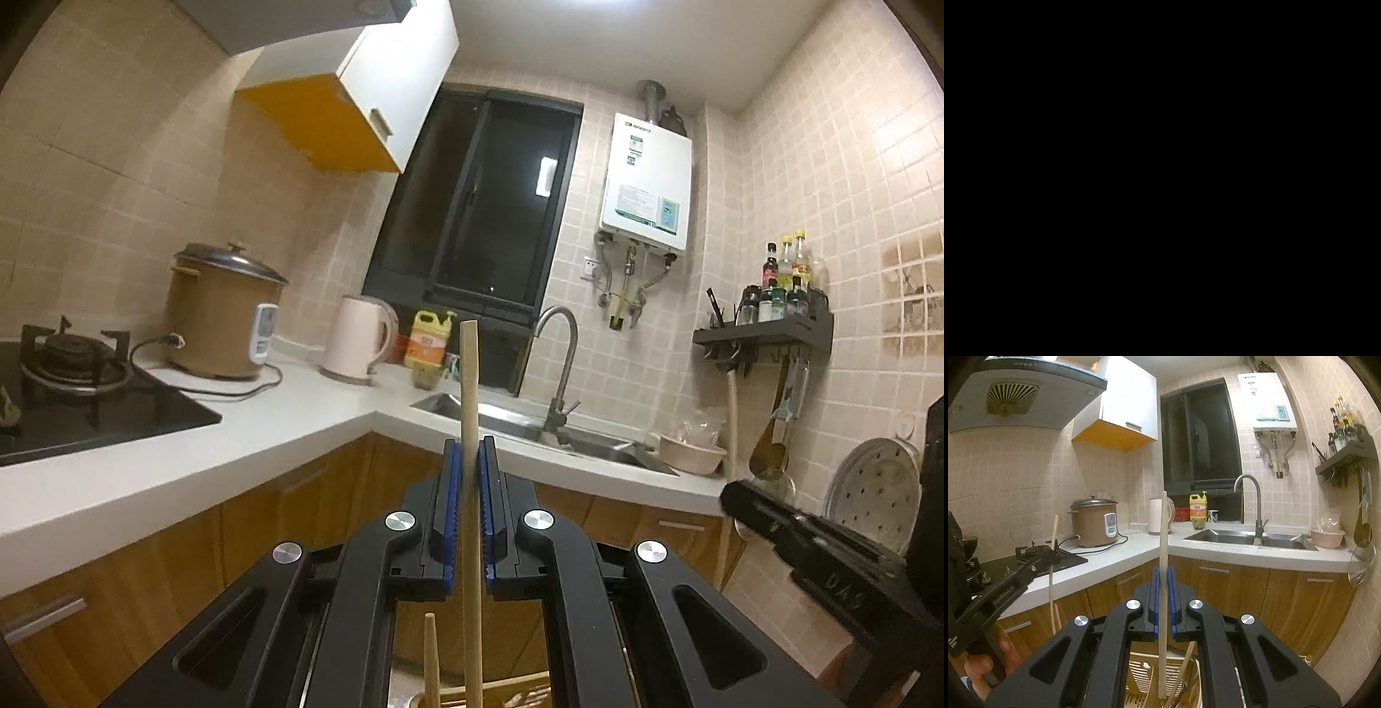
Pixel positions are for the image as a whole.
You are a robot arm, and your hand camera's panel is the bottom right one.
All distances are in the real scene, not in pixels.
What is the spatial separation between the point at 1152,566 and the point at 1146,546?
9.6 centimetres

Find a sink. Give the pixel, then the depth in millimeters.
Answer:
(1248, 537), 953 millimeters

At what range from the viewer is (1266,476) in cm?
98.6

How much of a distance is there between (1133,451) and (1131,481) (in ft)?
0.888

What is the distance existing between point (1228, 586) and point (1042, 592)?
718mm

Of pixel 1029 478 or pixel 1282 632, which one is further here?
pixel 1029 478

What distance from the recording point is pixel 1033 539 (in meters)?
0.767

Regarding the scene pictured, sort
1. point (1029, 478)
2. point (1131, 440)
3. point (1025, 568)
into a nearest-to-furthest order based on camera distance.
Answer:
point (1025, 568) < point (1029, 478) < point (1131, 440)

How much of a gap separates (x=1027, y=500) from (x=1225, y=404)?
64.76 inches

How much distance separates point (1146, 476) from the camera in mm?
1309

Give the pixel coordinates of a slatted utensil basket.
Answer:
(1140,673)

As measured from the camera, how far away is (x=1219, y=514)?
1.292m

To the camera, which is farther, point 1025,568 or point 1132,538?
point 1132,538

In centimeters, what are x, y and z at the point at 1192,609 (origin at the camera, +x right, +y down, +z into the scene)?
(1.4, 3.7, 7.3)

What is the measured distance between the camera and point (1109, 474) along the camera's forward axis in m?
1.222

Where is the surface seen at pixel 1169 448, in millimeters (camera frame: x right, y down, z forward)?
(55, -816, 1472)

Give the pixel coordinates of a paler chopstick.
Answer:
[1163, 532]

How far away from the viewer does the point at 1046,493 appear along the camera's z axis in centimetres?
82.2

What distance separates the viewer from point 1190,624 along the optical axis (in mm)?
67

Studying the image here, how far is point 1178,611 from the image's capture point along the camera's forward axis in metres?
0.076
